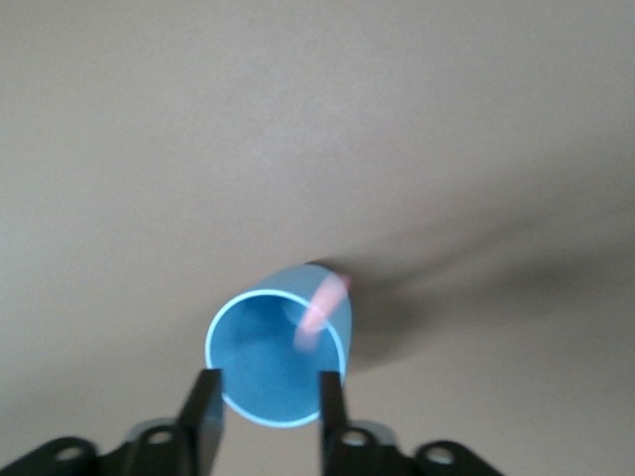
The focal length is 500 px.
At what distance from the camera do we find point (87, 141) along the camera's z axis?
0.38m

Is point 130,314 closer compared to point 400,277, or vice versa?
point 400,277

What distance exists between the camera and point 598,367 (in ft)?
1.10

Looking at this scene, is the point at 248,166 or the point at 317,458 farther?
the point at 317,458

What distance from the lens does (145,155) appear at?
0.37m

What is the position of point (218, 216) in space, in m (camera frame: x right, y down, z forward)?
(-0.073, -0.016, 0.366)

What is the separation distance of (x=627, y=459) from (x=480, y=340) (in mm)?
126

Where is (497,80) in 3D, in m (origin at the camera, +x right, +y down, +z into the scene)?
(0.114, -0.100, 0.312)

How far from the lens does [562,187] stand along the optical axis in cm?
31.8

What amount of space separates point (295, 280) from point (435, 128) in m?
0.14

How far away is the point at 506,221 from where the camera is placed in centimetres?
32.8

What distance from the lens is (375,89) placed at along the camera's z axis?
0.33m

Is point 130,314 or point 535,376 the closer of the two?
point 535,376

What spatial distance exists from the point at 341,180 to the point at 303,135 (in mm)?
41

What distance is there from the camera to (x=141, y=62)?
1.163ft

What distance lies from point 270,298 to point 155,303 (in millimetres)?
99

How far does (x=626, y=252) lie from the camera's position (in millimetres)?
318

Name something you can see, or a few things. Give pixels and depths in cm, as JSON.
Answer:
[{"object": "cup", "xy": [264, 361], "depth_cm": 32.3}]
